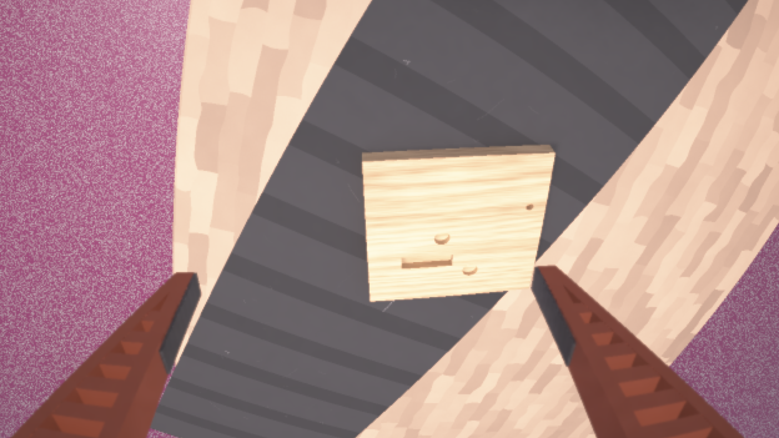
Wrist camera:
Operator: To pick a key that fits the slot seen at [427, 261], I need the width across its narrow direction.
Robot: ~0.011 m
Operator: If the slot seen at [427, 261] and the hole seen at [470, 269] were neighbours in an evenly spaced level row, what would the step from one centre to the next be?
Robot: ~0.034 m
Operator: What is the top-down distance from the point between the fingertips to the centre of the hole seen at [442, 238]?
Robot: ~0.148 m
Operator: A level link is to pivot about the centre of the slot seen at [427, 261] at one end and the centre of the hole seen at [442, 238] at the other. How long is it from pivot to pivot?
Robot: ~0.023 m
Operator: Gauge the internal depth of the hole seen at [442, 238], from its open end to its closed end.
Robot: ~0.005 m
